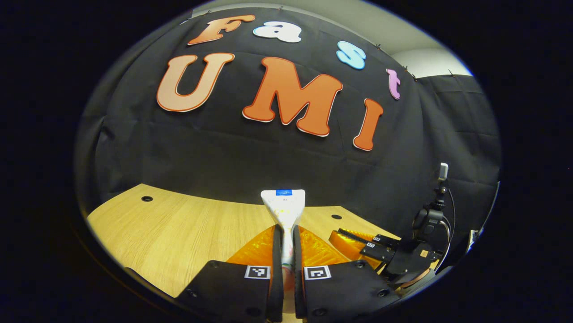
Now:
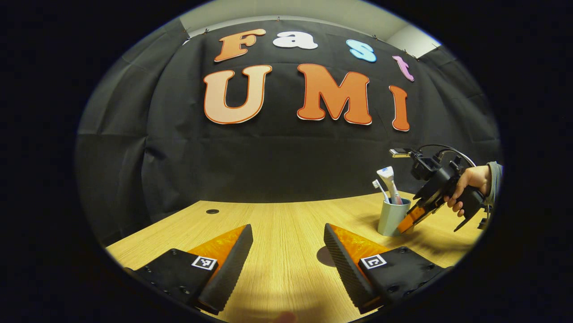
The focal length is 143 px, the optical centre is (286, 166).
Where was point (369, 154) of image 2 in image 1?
[316, 168]
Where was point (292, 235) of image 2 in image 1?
[204, 239]
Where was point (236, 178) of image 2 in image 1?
[172, 169]
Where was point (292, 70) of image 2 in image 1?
[256, 62]
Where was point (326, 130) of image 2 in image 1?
[271, 134]
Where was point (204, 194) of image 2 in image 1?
[144, 179]
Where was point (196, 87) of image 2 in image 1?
[161, 69]
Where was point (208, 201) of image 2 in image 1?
[148, 186]
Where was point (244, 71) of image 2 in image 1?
[206, 57]
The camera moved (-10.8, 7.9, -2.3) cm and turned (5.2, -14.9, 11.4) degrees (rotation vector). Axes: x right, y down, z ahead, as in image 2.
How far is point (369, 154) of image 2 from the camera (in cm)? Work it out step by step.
In image 1: (316, 168)
Lens distortion: too large to triangulate
Depth ≈ 59.8 cm
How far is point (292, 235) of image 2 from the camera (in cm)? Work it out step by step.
In image 1: (204, 239)
Lens distortion: too large to triangulate
Depth ≈ 34.2 cm
